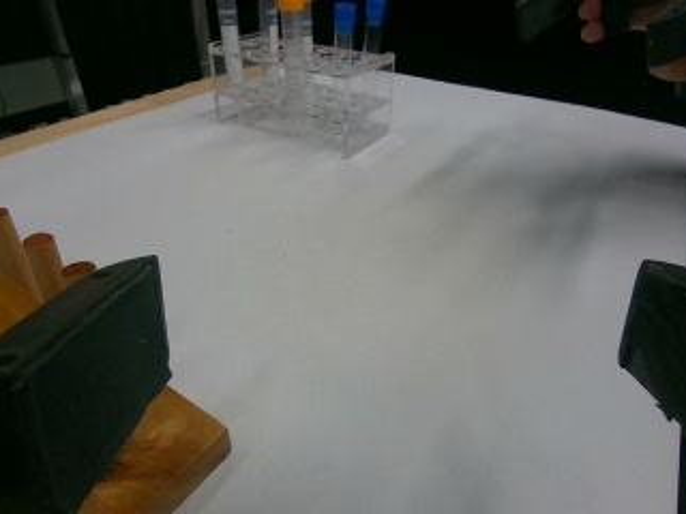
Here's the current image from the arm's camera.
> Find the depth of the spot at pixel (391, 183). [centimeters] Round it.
37
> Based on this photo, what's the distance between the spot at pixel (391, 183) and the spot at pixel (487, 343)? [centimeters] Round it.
18
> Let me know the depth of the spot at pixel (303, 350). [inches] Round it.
9
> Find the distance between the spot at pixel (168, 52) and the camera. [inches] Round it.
96
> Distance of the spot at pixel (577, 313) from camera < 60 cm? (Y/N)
Y
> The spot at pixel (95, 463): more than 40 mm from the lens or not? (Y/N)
Y
